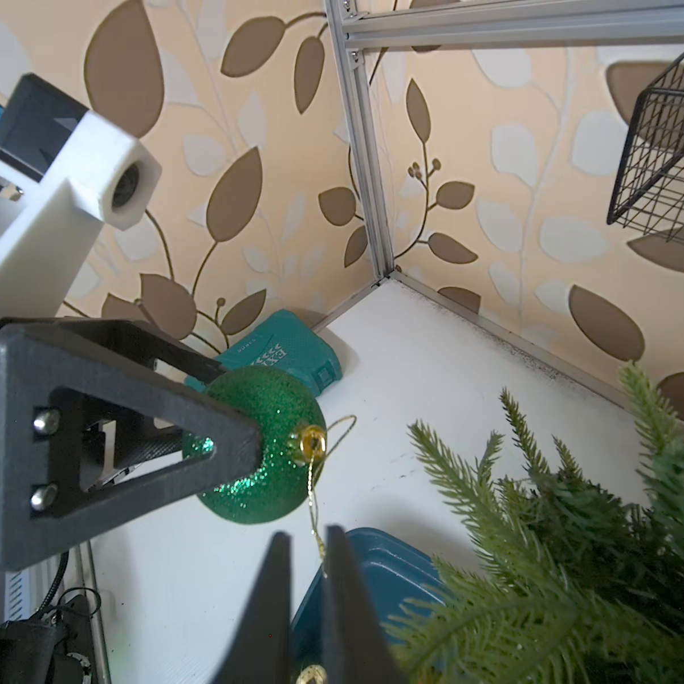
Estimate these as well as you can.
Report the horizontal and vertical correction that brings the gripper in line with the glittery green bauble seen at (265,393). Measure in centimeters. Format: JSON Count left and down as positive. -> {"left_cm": 1.3, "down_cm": -0.9}
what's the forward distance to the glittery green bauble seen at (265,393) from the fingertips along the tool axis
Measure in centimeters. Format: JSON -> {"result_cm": 5.2}
